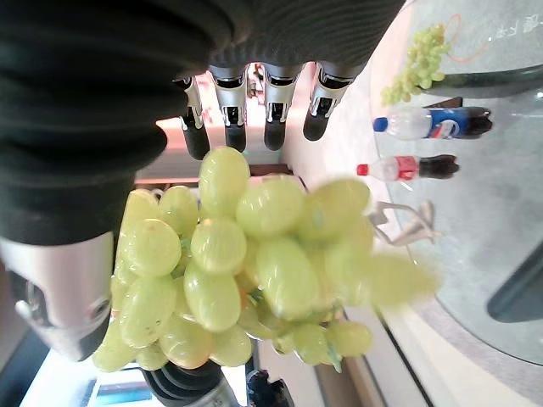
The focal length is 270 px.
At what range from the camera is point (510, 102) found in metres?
0.457

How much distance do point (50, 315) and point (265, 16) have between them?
10.0 centimetres

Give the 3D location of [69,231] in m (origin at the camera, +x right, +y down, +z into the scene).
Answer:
(-0.044, 0.003, 0.062)

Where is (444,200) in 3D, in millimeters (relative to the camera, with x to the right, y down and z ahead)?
(427, -38, 620)

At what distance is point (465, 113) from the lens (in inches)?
19.18

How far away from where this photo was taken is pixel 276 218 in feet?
0.353

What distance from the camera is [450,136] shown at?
52.5 centimetres

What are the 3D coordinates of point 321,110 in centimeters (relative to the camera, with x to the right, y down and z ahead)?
(3.6, -6.2, 15.6)

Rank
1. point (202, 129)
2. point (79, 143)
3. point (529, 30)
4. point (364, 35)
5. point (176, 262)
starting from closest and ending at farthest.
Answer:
1. point (79, 143)
2. point (364, 35)
3. point (176, 262)
4. point (202, 129)
5. point (529, 30)

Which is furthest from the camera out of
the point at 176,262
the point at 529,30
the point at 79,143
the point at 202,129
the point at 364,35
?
the point at 529,30

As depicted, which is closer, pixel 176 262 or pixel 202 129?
pixel 176 262

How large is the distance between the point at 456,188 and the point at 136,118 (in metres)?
0.696

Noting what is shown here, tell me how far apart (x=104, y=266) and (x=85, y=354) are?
0.038 metres

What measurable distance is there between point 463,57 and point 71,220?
0.740 metres

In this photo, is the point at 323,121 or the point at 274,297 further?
the point at 323,121

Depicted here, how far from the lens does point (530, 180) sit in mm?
444

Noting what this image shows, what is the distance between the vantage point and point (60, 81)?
0.044 meters

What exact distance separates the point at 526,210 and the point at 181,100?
24.19 inches

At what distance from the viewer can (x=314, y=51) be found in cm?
8.5

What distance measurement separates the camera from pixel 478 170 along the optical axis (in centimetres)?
53.0

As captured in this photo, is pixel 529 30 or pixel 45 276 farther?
pixel 529 30

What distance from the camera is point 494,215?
0.512 m

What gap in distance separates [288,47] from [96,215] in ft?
0.239
